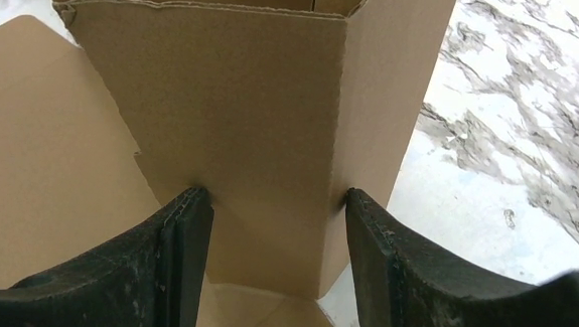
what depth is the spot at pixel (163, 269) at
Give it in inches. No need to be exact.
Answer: ~4 in.
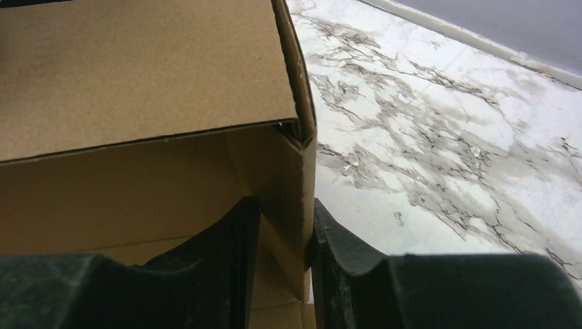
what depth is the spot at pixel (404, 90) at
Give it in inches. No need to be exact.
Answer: ~12 in.
